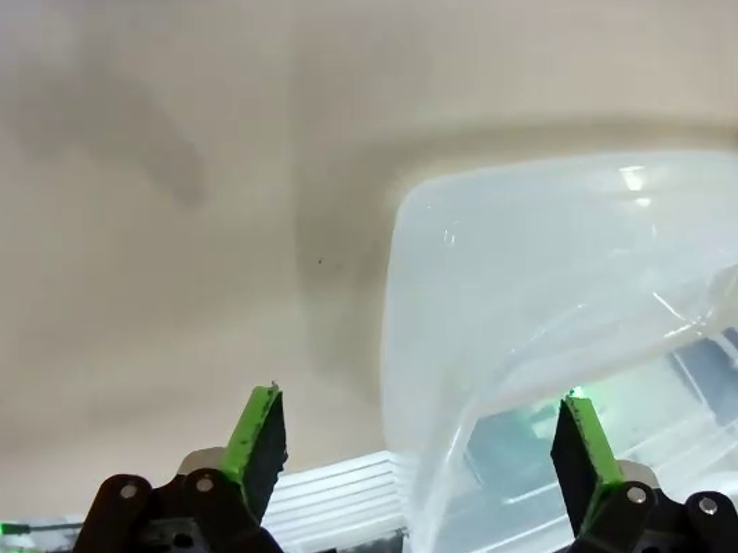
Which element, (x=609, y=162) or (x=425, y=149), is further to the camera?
(x=609, y=162)

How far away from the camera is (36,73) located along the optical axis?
0.123 m

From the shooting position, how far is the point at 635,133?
211mm

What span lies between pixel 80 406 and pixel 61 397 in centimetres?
1.1

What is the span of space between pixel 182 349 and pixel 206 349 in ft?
0.034

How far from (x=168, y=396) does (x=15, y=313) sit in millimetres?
83

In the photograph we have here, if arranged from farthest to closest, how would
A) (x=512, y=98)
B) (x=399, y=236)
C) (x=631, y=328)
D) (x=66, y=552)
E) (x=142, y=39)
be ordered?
(x=66, y=552), (x=631, y=328), (x=399, y=236), (x=512, y=98), (x=142, y=39)

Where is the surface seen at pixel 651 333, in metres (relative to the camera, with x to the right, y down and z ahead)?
(0.211, 0.042, 0.331)

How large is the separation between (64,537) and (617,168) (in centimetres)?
63.4

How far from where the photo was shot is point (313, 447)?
0.278 meters

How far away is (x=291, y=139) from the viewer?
16.7 centimetres

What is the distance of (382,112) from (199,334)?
11.7 centimetres

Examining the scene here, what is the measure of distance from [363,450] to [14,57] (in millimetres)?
272

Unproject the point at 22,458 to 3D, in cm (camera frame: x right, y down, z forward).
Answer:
(-19.0, 9.8, 21.4)

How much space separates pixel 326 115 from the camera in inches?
6.50

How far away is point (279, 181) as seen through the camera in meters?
0.175

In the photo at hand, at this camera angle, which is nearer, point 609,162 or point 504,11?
point 504,11

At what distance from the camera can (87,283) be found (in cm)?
17.2

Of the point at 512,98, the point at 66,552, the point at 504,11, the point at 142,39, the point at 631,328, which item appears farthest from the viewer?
the point at 66,552

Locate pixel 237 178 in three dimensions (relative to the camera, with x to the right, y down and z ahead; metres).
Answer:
(-0.046, -0.034, 0.169)

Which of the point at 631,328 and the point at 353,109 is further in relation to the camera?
the point at 631,328

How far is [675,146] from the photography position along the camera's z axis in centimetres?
22.6

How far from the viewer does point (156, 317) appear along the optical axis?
0.192 meters
